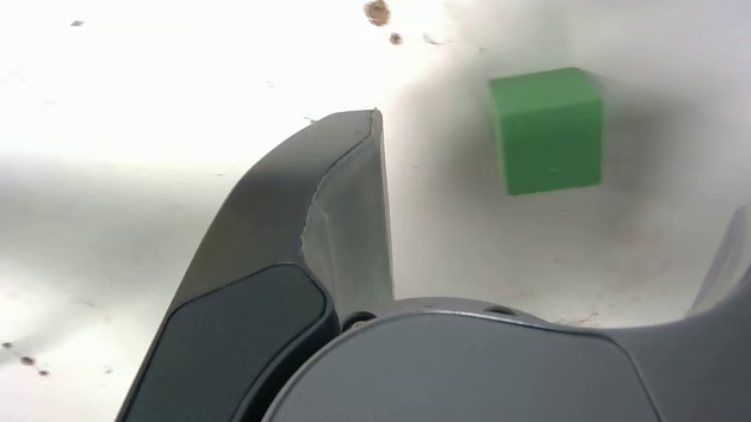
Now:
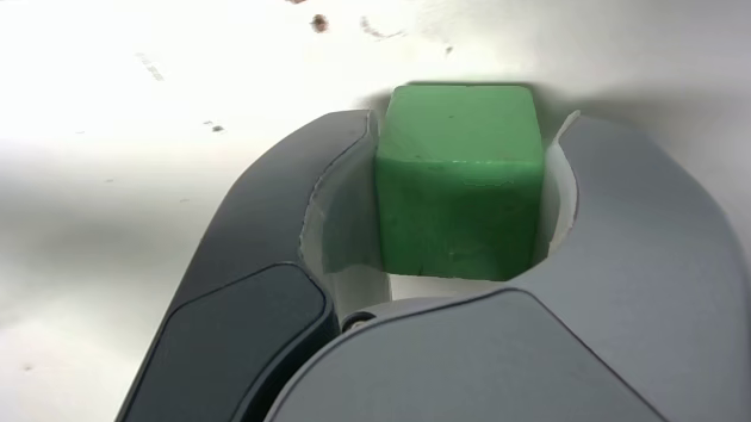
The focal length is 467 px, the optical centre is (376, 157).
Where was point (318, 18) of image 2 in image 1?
[395, 35]
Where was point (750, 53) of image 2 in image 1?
[669, 37]
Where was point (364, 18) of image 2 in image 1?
[425, 33]
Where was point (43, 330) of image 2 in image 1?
[133, 324]
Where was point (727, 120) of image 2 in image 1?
[663, 82]
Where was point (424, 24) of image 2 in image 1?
[466, 34]
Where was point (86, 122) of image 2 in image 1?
[209, 126]
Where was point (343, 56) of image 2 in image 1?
[411, 60]
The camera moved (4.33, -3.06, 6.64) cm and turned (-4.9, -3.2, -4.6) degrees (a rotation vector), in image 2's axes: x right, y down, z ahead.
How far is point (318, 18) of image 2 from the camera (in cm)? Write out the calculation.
In image 1: (395, 35)
Lens distortion: small
Without the rotation = (395, 35) rotated by (4.9, 3.2, 4.6) degrees = (434, -6)
Parallax in x = 434 − 318 = 116 px
Pixels from centre = 434 − 376 = 58 px
Depth = (focal length × move right − pixels from centre × move ahead) / parallax = (467 × 4.33 − 58 × 6.64) / 116 = (2022.11 − 385.12) / 116 = 1636.99 / 116 = 14.1 cm
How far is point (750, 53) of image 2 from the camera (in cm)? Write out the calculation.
In image 1: (669, 37)
Lens distortion: small
Without the rotation = (669, 37) rotated by (4.9, 3.2, 4.6) degrees = (726, 15)
Parallax in y = 15 − 53 = -38 px
Pixels from centre = 15 − 157 = -142 px
Depth = (focal length × move down − pixels from centre × move ahead) / parallax = (467 × (-3.06) − (-142) × 6.64) / (-38) = (-1429.02 − (-942.88)) / (-38) = -486.14 / (-38) = 12.8 cm
